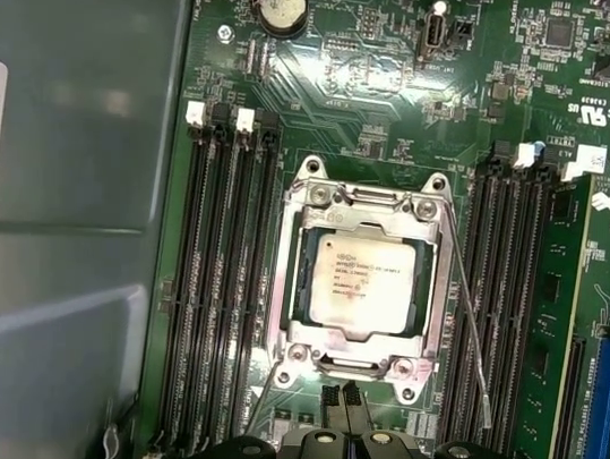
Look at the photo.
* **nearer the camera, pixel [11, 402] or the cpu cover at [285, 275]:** pixel [11, 402]
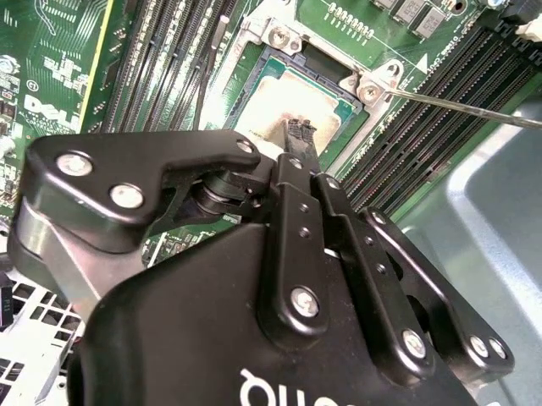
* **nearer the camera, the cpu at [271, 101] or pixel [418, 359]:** pixel [418, 359]
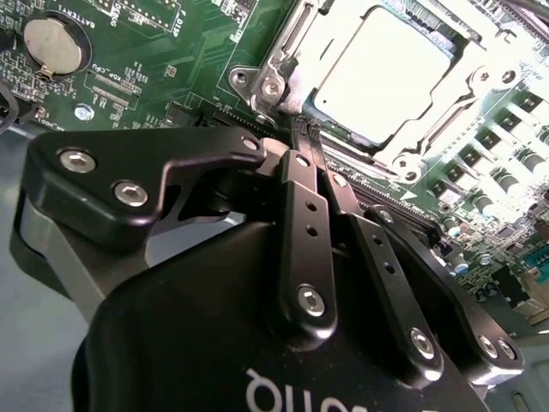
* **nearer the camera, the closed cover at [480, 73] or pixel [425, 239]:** closed cover at [480, 73]
